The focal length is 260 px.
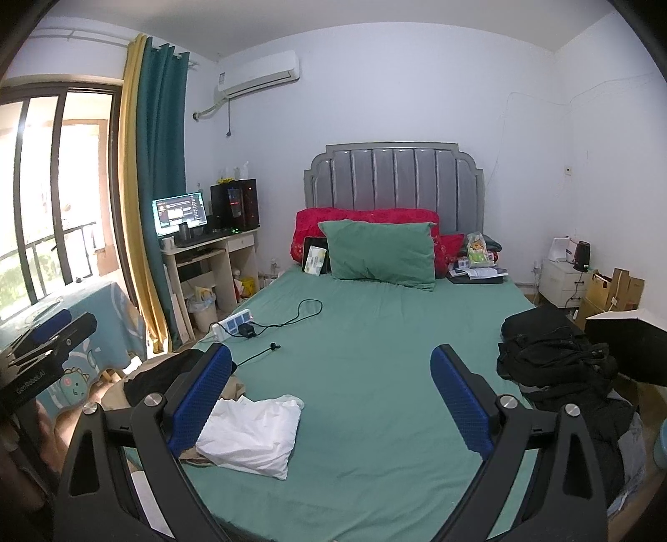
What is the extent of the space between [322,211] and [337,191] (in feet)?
1.10

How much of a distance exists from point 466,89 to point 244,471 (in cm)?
251.9

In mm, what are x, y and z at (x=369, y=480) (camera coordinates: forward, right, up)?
(400, 74, -403)

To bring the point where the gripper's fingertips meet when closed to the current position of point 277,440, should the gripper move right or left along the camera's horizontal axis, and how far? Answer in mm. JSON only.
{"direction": "left", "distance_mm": 122}

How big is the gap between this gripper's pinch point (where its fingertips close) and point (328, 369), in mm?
676

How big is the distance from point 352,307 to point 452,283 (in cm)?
60.0

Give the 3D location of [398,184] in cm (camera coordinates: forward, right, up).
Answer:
(182.3, 50.0, 71.7)

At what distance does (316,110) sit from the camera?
1.84m

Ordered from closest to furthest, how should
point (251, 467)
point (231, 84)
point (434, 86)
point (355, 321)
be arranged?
point (251, 467), point (355, 321), point (434, 86), point (231, 84)

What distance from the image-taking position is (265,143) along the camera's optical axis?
2.04 meters

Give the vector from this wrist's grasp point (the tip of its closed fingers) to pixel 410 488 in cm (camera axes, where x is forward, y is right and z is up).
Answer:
(23.5, 15.2, -37.2)

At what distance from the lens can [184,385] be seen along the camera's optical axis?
0.08m

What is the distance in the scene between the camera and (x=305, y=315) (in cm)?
110.9

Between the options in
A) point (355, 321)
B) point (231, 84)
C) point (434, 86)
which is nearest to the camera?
point (355, 321)

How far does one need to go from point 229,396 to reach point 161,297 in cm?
129.7

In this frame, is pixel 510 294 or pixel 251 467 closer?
pixel 251 467

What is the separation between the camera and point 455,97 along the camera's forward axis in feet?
4.92

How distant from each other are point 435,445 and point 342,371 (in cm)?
36.4

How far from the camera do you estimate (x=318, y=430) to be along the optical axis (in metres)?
0.54

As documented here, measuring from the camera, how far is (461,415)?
3.47 inches

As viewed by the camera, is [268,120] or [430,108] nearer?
[430,108]

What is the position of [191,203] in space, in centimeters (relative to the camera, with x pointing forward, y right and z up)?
(188.3, -117.7, 63.6)

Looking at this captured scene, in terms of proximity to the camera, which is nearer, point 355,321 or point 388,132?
point 355,321

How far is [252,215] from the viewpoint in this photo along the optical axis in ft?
6.91

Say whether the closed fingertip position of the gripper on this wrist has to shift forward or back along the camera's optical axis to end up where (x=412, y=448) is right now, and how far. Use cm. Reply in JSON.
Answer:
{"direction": "forward", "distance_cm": 33.2}

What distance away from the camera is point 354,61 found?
159.9 centimetres

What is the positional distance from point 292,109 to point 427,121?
3.740 ft
